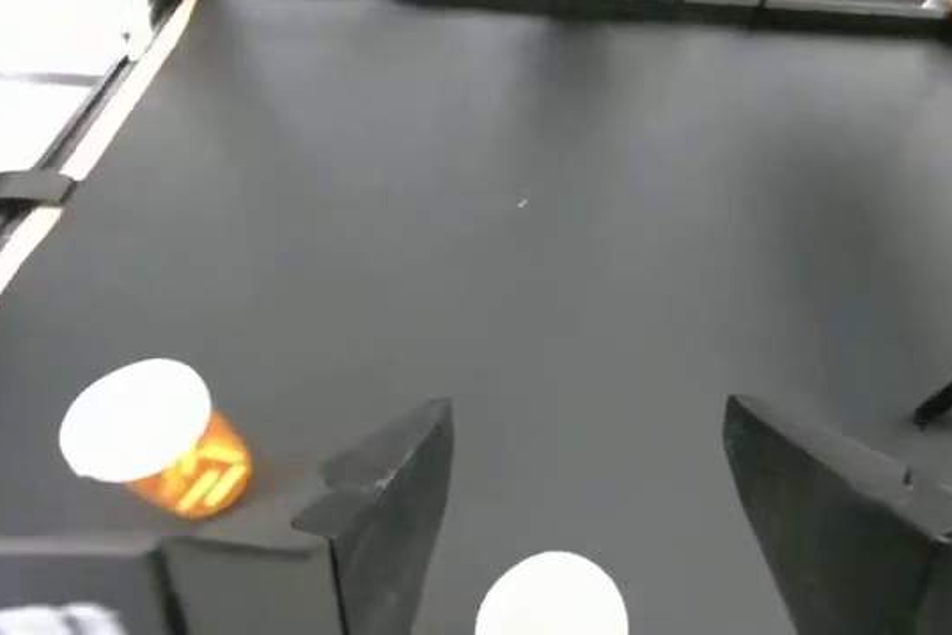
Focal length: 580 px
Find the depth of the white cap @ (133,423). Answer in centimetres. A rough figure will do.
Answer: 21 cm
In the left-right direction, how far is the white cap @ (133,423) from the fingers (centimetres)? A rough figure will do.
Answer: left by 16 cm
In the gripper's frame of reference, is the white cap @ (133,423) up or down from the jaws' axis, and how much (centimetres)? A rough figure will do.
Answer: down by 6 cm
